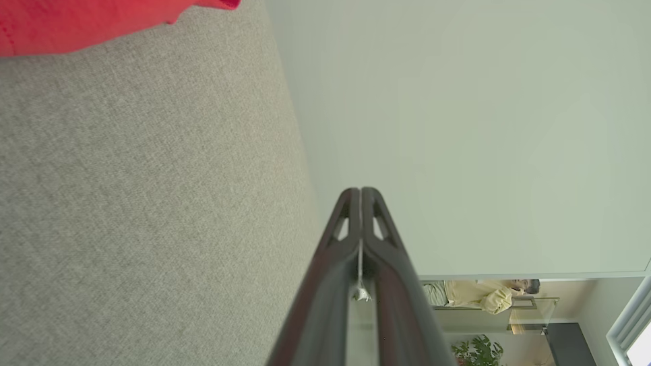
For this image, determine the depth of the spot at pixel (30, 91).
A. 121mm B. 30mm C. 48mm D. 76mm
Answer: A. 121mm
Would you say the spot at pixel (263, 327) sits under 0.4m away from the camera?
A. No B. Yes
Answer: B. Yes
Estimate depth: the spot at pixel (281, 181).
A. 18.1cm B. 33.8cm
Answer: B. 33.8cm
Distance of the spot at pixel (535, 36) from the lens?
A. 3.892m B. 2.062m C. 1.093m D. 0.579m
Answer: D. 0.579m
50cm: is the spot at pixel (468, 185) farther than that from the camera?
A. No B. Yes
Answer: B. Yes
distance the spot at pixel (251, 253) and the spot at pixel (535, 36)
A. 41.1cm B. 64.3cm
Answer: B. 64.3cm
